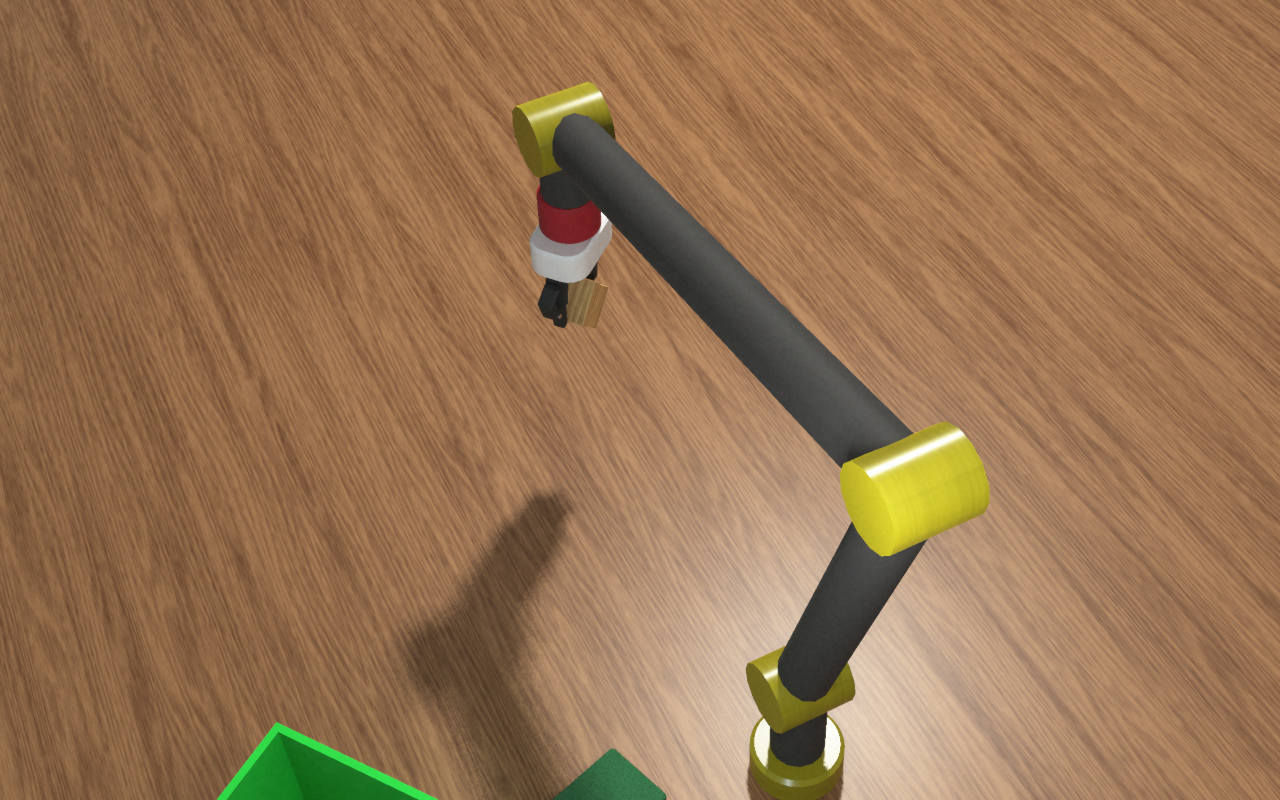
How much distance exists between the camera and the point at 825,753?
1.441m

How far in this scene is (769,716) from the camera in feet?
4.513

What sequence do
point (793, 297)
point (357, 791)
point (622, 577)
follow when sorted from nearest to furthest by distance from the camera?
point (357, 791), point (622, 577), point (793, 297)

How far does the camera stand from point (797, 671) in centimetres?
130.1

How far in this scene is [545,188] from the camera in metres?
1.453

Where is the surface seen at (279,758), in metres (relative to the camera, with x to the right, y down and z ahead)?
(-0.305, 0.303, 1.399)

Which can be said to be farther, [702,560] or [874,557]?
[702,560]

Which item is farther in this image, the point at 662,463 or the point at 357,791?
the point at 662,463

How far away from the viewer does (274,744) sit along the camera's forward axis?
1.383m

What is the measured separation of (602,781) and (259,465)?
547 millimetres

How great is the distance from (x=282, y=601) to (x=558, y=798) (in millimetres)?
371

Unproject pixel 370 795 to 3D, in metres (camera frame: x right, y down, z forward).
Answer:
(-0.225, 0.330, 1.379)

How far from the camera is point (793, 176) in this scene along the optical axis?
2.026m

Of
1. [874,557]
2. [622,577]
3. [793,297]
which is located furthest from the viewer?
[793,297]

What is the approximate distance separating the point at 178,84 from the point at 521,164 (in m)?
0.509

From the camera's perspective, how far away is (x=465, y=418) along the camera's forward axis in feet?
5.830

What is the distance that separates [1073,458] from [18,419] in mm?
1131

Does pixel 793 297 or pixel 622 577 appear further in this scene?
pixel 793 297

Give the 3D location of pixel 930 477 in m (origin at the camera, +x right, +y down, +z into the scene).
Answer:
(0.176, 0.047, 0.998)

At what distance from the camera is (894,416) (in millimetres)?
1057

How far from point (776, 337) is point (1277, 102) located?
1237mm

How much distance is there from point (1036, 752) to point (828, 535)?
30.0 centimetres

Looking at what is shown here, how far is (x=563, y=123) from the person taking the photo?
1386mm
